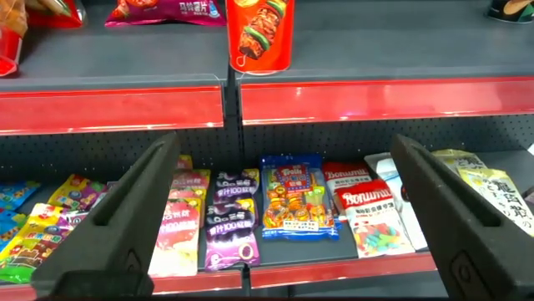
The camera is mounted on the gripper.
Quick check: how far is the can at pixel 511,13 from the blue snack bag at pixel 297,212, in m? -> about 0.494 m
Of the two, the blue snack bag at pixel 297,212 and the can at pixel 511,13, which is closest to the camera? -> the can
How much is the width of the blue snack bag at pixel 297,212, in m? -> about 0.152 m
